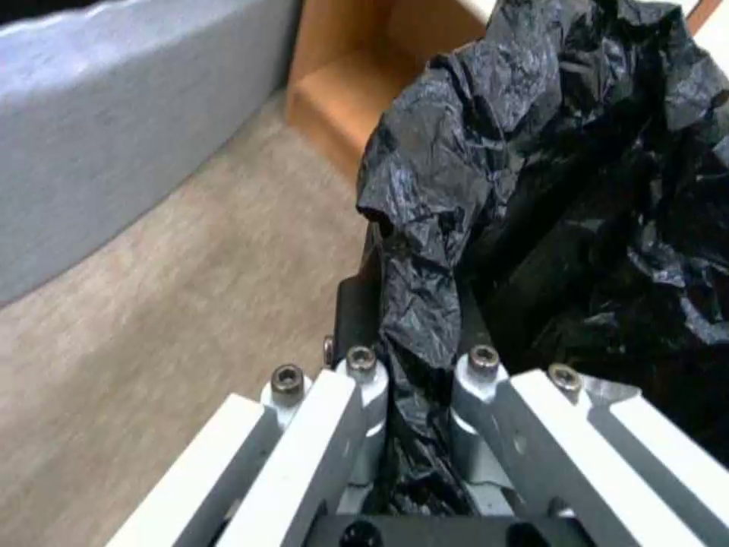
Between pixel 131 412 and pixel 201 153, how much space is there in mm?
268

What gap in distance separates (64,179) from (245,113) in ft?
0.920

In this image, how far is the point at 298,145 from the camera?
2.095 feet

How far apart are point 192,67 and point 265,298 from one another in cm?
21.9

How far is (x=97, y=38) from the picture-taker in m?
0.321

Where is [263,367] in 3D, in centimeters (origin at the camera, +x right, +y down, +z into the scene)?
(-11.8, 8.3, 44.0)

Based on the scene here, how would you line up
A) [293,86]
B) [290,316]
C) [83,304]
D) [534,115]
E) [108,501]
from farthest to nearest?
[293,86]
[290,316]
[83,304]
[108,501]
[534,115]

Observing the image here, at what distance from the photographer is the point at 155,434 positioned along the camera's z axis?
1.191 ft

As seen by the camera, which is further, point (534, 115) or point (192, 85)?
point (192, 85)

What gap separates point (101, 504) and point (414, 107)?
14.70 inches

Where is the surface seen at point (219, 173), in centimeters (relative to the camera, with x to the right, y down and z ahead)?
(-21.1, -11.0, 54.3)

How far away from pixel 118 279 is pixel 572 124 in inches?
17.81

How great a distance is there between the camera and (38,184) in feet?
1.038

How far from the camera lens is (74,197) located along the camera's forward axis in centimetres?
35.2

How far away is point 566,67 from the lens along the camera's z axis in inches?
5.24

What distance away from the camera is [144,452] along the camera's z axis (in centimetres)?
35.3

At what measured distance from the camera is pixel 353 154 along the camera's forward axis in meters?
0.596

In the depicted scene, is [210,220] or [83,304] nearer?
[83,304]

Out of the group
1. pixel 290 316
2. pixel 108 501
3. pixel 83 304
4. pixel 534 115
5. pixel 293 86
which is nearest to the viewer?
pixel 534 115

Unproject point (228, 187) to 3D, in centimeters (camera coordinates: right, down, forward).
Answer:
(-19.7, -9.5, 53.9)

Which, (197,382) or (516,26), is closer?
(516,26)

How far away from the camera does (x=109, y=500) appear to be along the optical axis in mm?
326

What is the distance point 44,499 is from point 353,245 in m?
0.414
